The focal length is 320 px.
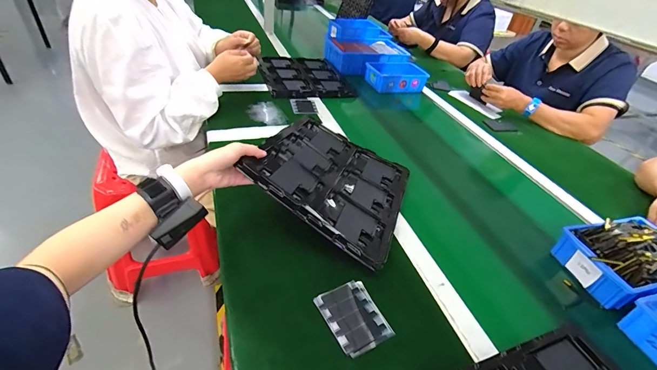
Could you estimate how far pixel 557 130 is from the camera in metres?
1.059

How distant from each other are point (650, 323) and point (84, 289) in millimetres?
1548

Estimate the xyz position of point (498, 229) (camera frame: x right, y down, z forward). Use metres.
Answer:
(0.794, 0.208, 1.510)

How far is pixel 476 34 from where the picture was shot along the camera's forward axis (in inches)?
64.61

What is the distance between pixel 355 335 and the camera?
438mm

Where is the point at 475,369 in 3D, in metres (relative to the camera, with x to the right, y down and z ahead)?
(0.186, 0.233, 0.410)

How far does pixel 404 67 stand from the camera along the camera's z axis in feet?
4.132

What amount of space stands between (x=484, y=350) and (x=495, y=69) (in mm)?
1328

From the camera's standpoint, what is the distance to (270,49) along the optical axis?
6.711 feet

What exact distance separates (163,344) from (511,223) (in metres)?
1.498

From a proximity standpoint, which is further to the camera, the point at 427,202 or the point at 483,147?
the point at 427,202

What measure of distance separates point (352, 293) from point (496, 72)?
4.407 feet

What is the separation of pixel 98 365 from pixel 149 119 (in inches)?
36.38

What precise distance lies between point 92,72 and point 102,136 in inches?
10.09

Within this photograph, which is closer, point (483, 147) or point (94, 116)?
point (94, 116)

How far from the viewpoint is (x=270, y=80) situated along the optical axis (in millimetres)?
1043

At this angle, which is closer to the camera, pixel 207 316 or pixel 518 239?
pixel 207 316

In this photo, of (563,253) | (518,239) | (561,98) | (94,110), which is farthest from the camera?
(518,239)

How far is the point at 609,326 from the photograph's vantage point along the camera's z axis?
0.545m

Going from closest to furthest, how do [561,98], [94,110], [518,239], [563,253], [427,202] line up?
[563,253], [94,110], [561,98], [518,239], [427,202]

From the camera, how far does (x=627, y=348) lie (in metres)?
0.529

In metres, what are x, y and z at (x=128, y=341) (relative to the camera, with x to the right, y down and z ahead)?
(-0.717, 0.558, 1.157)

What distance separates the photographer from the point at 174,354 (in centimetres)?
111.6
